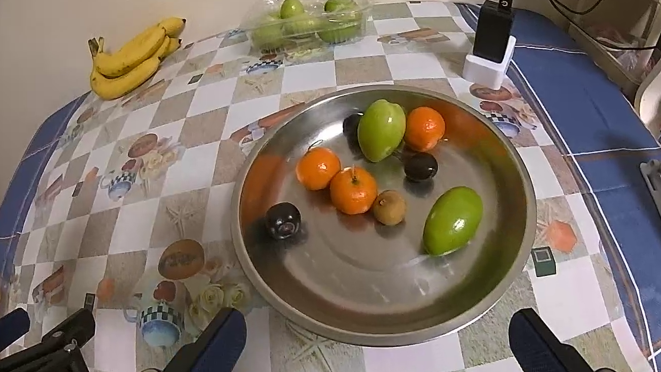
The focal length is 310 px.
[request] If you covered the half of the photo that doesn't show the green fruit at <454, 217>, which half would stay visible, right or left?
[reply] Right.
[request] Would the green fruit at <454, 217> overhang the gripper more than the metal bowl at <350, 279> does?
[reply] No.
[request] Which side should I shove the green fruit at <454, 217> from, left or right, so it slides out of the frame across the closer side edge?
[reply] Left.
